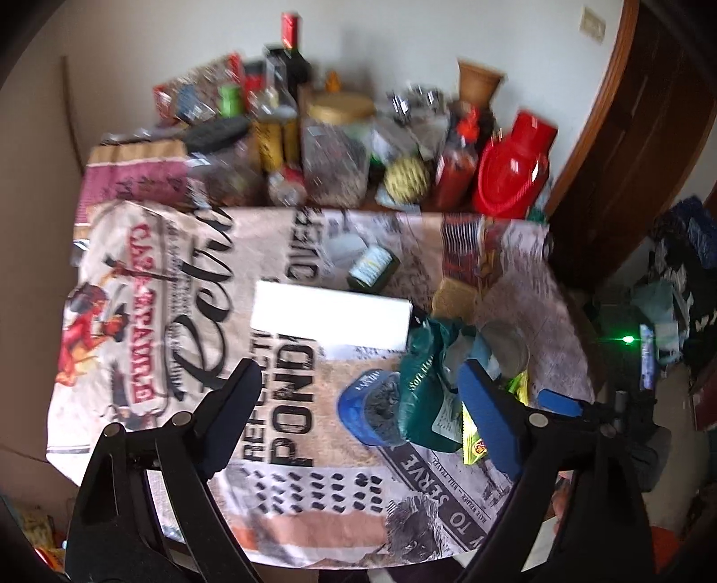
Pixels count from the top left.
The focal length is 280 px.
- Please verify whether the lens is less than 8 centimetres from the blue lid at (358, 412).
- No.
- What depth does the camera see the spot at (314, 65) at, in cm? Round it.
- 44 centimetres.
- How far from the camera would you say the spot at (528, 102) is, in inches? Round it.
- 19 inches.
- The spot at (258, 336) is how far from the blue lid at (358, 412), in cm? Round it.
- 14 centimetres.
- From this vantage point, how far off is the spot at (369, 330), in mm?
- 261 millimetres.
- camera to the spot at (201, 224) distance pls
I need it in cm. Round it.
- 32 centimetres.
